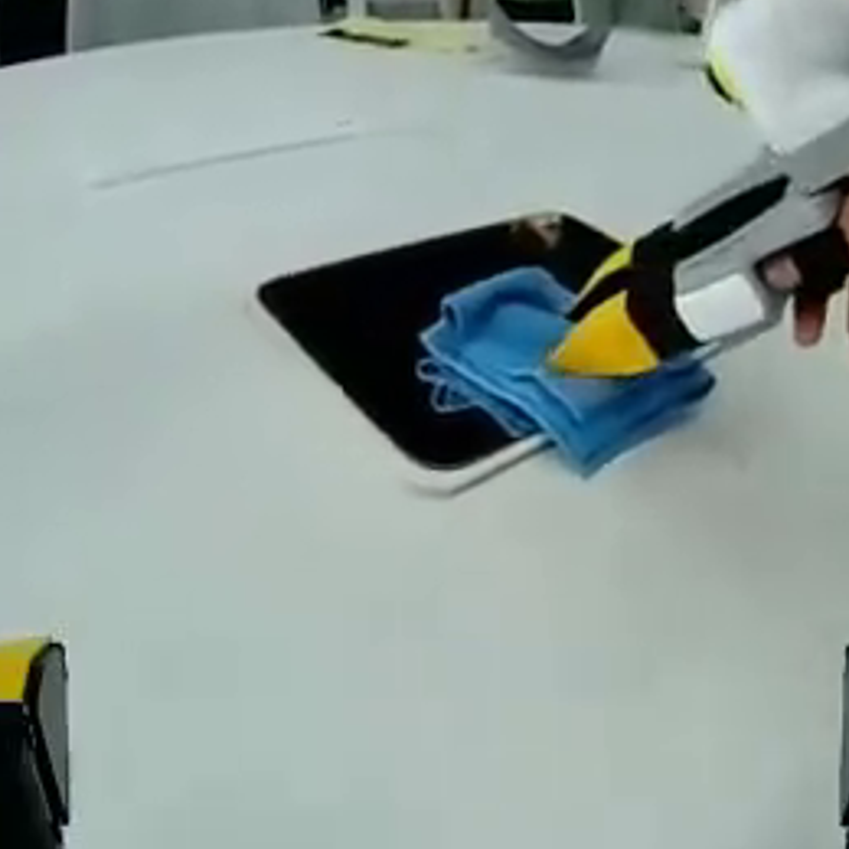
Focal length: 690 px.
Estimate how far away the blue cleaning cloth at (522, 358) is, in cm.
29.9
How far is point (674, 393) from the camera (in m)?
0.30
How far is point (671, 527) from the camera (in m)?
0.25
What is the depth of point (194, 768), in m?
0.16
